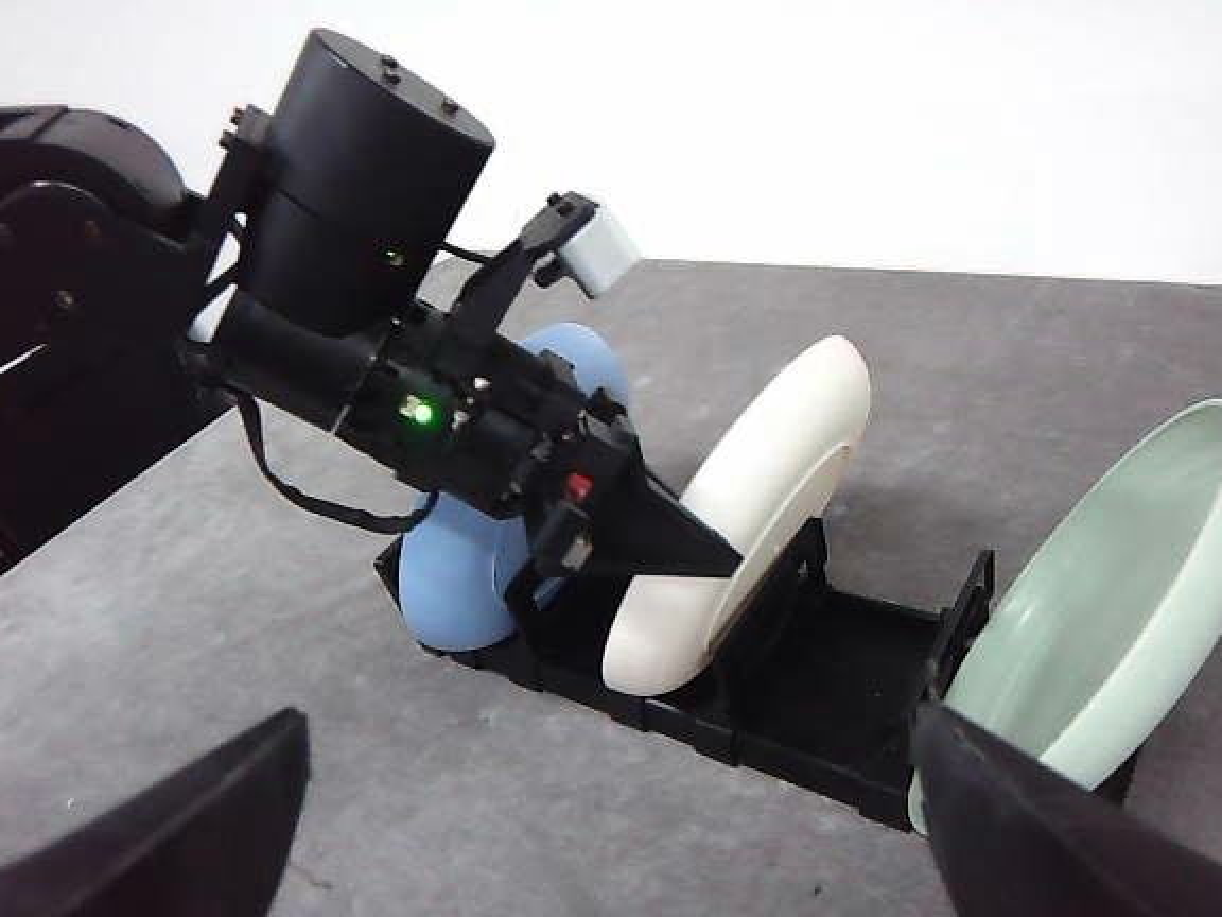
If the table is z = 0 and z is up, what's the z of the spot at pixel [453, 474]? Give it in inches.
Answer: It's 8.3 inches up.
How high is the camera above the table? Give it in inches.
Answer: The camera is at 15.8 inches.
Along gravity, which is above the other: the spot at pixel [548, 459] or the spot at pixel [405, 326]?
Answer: It's the spot at pixel [405, 326].
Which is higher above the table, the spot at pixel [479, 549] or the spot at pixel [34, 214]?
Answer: The spot at pixel [34, 214] is higher.
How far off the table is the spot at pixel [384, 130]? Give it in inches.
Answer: Its height is 13.1 inches.
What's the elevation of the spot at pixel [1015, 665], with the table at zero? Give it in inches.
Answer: Its height is 1.1 inches.
